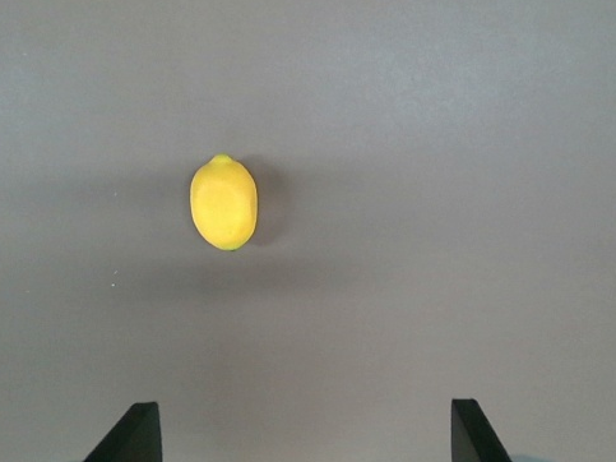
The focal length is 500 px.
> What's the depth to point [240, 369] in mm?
549 mm
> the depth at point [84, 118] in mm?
502 mm
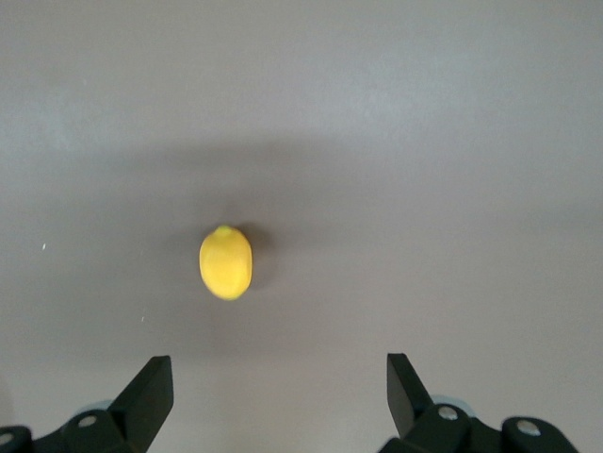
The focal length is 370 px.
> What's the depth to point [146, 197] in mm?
461 mm
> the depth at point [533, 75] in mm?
405 mm
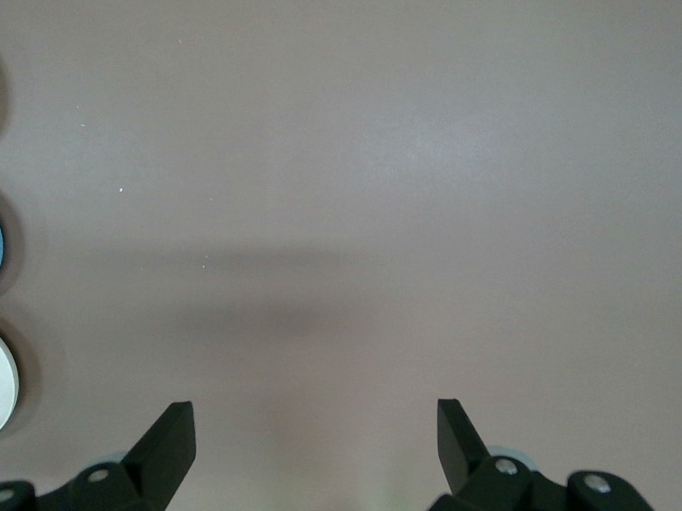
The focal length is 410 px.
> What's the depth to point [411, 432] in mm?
628 mm
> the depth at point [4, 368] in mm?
616 mm
